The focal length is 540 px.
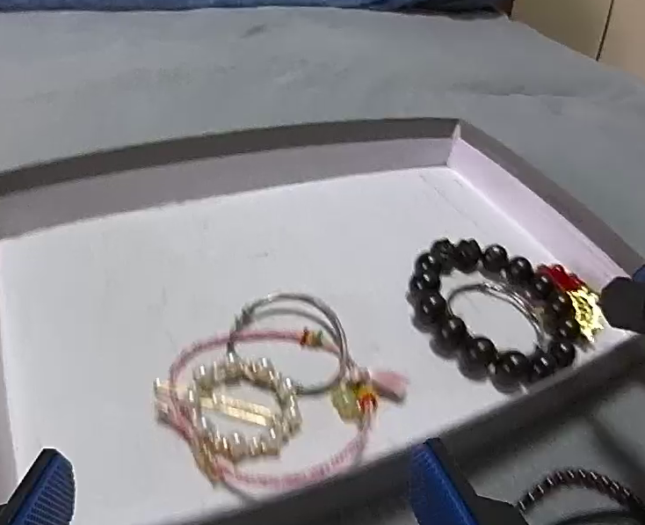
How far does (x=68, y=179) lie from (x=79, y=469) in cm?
14.7

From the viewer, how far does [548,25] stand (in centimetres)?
155.1

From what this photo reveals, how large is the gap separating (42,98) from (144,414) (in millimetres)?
343

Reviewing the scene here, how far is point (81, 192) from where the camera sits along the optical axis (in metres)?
0.244

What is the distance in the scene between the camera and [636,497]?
0.560ft

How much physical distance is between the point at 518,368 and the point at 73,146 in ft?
0.984

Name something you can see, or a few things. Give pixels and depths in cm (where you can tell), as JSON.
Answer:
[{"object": "black bead bracelet", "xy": [484, 314]}, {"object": "shallow white tray", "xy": [85, 279], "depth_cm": 21.9}, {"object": "dark bead strand", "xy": [603, 507]}]

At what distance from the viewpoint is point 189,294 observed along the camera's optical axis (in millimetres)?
223

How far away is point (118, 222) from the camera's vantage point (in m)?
0.255

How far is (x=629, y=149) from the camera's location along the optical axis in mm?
501

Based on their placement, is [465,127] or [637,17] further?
[637,17]

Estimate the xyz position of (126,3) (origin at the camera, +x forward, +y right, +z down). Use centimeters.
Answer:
(79.1, -31.0, -44.3)

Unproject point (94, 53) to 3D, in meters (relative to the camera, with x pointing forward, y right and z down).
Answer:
(0.513, -0.235, -0.230)

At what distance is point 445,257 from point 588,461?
0.115 metres

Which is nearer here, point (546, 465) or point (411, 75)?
point (546, 465)

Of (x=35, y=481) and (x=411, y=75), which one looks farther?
(x=411, y=75)

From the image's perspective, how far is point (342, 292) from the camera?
0.238 m

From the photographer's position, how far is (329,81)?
0.496 metres
